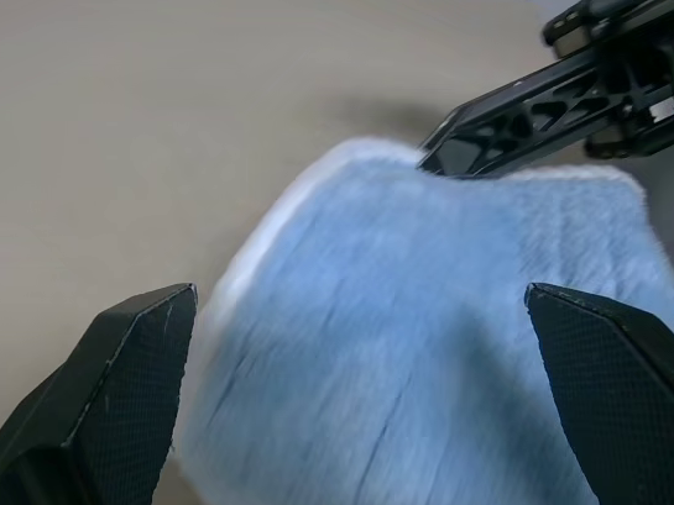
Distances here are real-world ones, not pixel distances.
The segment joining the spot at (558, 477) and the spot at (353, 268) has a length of 0.07 metres.
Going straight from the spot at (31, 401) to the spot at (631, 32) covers 0.20 metres.
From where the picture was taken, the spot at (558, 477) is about 0.10 metres away.
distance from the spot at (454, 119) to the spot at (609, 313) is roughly 0.12 metres
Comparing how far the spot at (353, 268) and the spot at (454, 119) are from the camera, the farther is the spot at (454, 119).
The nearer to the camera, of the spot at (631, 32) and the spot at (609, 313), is the spot at (609, 313).
